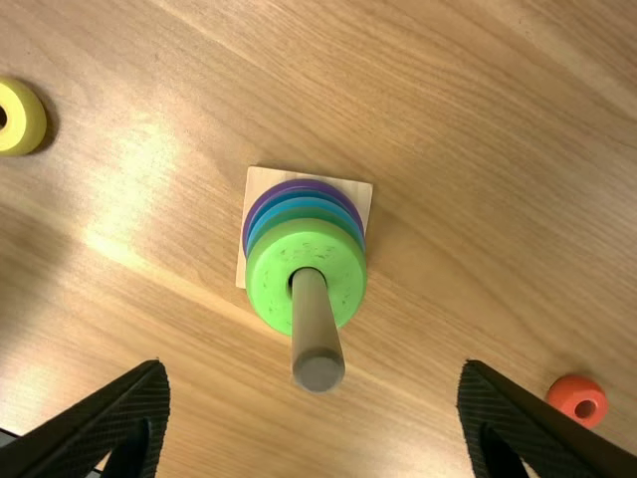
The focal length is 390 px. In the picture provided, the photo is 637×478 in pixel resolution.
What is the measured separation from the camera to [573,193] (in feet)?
0.930

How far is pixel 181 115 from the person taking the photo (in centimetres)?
25.8

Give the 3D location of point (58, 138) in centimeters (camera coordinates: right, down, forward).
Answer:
(-17.1, -6.9, 25.7)

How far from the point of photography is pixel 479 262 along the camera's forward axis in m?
0.293

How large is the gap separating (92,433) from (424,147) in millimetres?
255

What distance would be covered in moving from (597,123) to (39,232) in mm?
405

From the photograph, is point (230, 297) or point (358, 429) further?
point (358, 429)

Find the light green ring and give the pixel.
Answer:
[307, 254]

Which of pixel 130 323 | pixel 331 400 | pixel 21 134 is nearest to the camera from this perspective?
pixel 21 134

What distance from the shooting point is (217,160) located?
266 millimetres

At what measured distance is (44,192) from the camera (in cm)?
26.5

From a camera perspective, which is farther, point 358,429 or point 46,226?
point 358,429

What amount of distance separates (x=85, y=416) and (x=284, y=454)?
0.989 ft

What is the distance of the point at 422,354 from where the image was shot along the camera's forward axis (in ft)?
1.015

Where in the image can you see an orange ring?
(578, 400)

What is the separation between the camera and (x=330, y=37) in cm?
25.0

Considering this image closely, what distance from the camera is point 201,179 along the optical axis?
26.8 cm

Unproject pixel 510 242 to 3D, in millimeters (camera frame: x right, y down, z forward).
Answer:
(149, 1, 290)

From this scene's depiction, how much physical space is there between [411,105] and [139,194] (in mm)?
198
